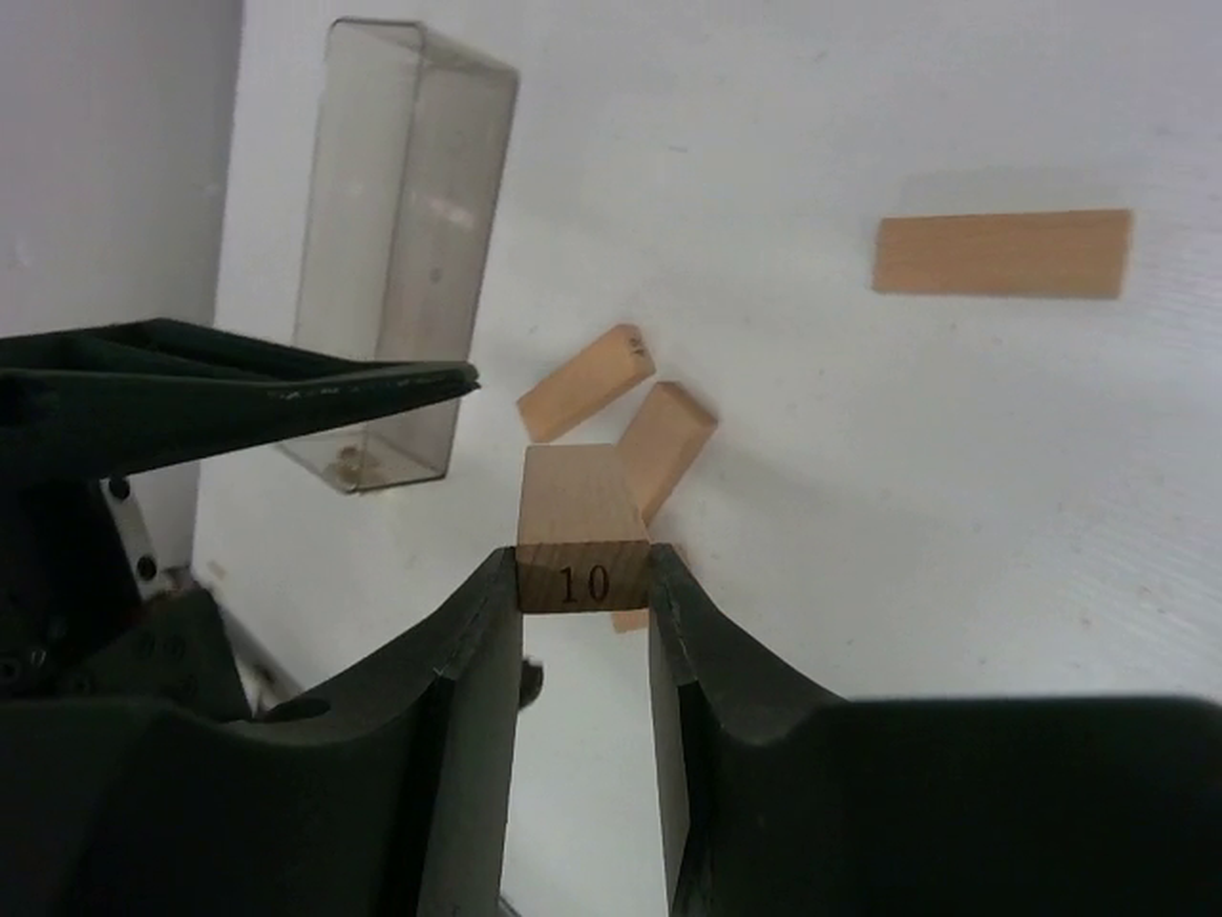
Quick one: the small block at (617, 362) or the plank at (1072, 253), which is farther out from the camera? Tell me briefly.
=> That would be the small block.
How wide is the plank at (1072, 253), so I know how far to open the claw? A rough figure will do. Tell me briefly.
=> Probably around 25 mm.
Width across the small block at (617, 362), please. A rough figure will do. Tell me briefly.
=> The small block at (617, 362): about 27 mm.
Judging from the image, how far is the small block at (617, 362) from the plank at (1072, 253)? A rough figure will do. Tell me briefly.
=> About 177 mm apart.
